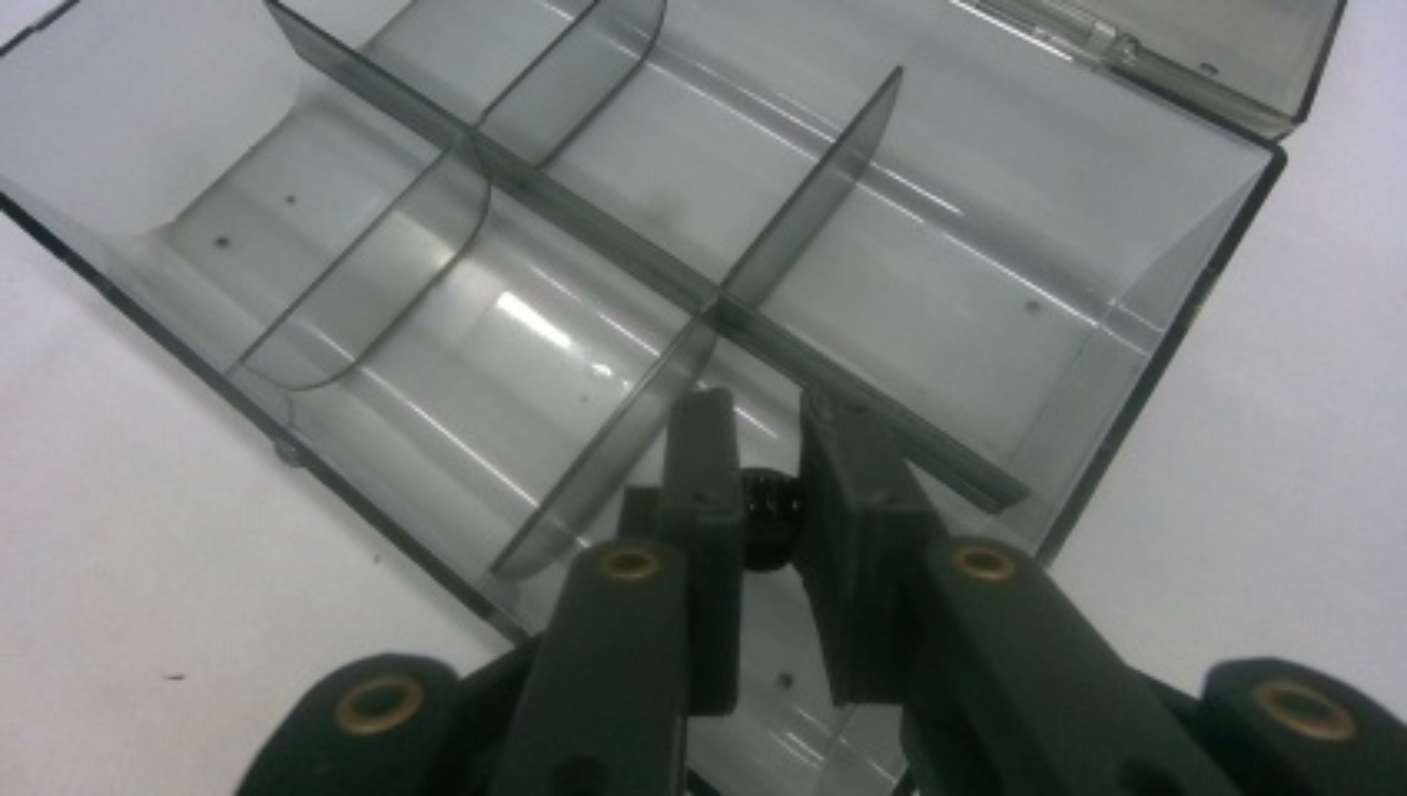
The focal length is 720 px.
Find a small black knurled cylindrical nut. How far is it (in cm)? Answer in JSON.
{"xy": [768, 489], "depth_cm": 9.5}
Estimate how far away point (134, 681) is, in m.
0.132
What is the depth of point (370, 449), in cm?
14.3
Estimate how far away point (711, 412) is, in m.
0.092
